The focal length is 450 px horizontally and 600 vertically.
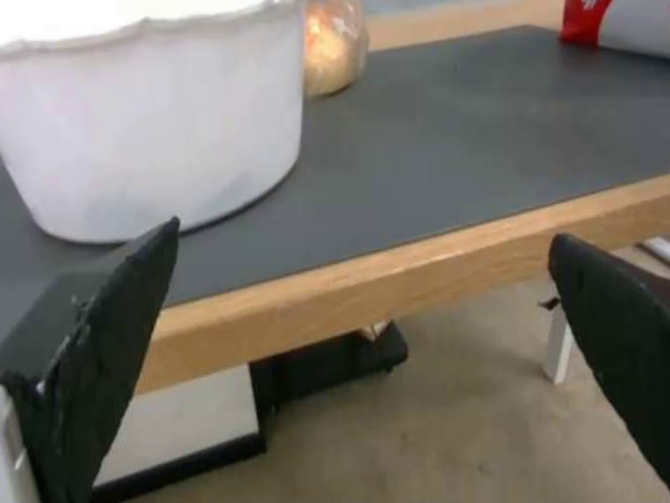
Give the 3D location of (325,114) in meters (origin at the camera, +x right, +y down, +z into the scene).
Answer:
(-0.009, -0.093, 0.409)

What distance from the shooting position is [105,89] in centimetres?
21.8

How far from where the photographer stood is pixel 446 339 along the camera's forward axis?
1.340 m

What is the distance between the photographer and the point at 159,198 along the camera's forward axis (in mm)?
255

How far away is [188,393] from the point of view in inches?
40.84

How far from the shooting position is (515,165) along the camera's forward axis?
30.1cm

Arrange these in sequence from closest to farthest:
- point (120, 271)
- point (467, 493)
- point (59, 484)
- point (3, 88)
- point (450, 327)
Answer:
point (59, 484) < point (120, 271) < point (3, 88) < point (467, 493) < point (450, 327)

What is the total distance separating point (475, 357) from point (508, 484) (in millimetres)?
325

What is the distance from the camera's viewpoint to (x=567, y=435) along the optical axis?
1.066 meters

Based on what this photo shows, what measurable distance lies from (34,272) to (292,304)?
151 mm

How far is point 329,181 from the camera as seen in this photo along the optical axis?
307 millimetres

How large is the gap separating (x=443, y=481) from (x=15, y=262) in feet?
3.091

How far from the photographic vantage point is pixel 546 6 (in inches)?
29.15

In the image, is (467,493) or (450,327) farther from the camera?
(450,327)

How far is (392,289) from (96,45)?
0.170 metres

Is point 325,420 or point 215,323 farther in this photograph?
point 325,420

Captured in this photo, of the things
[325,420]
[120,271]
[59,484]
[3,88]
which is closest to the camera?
[59,484]

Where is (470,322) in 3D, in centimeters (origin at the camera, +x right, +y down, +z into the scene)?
(41.6, 16.3, 139.0)

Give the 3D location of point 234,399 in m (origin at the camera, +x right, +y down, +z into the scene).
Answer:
(-0.238, 0.263, 1.070)

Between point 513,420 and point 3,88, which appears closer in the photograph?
point 3,88

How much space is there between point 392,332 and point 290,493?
0.449 meters

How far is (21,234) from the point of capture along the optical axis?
0.945 ft

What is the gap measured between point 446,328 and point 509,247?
1.169 m
